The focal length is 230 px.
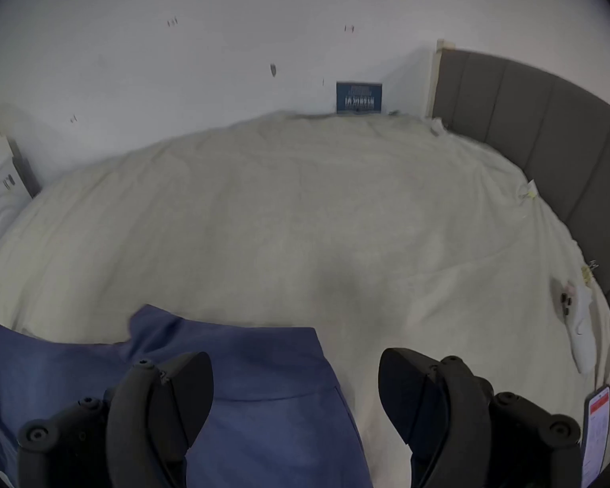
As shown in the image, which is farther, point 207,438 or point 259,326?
point 259,326

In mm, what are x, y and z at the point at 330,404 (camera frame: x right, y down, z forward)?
(20, 124, 146)

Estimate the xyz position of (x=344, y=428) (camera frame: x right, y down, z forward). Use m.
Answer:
(0.031, 0.138, 0.132)

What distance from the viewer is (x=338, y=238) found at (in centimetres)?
27.4

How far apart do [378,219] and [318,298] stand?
0.461ft

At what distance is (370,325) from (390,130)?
548mm

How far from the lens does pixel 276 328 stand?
19.2cm

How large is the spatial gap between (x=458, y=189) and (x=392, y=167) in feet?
0.421

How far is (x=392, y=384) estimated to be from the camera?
0.294ft

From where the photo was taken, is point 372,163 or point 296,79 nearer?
point 372,163

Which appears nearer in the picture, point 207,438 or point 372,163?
point 207,438

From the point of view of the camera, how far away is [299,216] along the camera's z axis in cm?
30.6

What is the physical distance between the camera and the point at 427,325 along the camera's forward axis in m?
0.191

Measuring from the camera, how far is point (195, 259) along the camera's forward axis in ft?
0.865

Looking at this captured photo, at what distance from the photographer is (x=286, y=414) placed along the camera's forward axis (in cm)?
14.3

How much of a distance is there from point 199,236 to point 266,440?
258 millimetres

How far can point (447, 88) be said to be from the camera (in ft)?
1.746

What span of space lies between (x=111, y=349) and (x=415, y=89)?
1.117 meters

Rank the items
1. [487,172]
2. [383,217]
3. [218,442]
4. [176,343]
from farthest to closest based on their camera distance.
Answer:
1. [487,172]
2. [383,217]
3. [176,343]
4. [218,442]

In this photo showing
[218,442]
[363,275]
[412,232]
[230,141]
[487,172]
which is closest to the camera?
[218,442]

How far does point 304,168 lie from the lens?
0.397 metres

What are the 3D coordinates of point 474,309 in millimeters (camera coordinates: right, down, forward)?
(184, 69, 194)

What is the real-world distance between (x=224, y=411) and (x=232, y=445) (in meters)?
0.031
